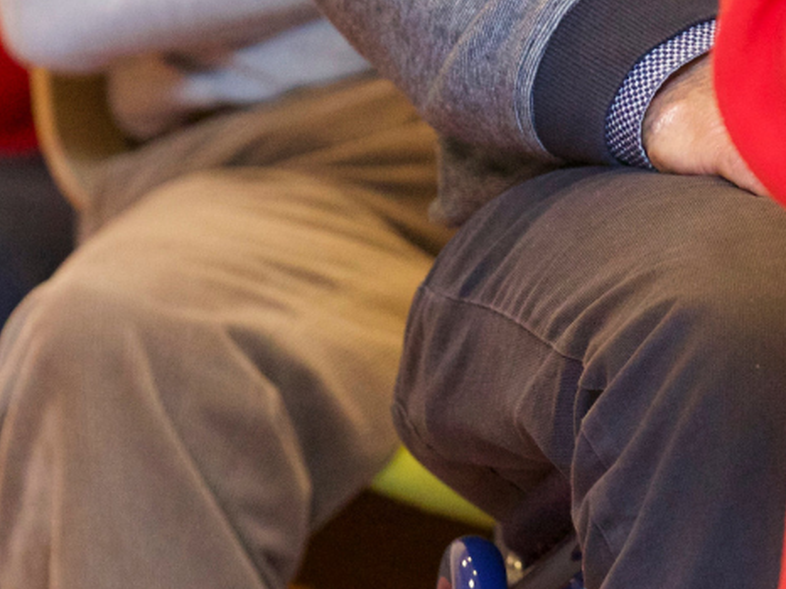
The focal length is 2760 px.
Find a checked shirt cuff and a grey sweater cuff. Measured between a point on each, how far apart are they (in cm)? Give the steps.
Checked shirt cuff: pixel (648, 88), depth ~ 126.3 cm
Grey sweater cuff: pixel (613, 49), depth ~ 126.3 cm
Difference across the image ~ 2.5 cm
Depth difference = 126.3 - 126.3 = 0.0 cm
Straight-line distance = sqrt(difference across the image**2 + depth difference**2) = sqrt(2.5**2 + 0.0**2) = 2.5 cm
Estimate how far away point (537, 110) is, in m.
1.280
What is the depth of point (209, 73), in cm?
185.0
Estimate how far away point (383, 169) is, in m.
1.776
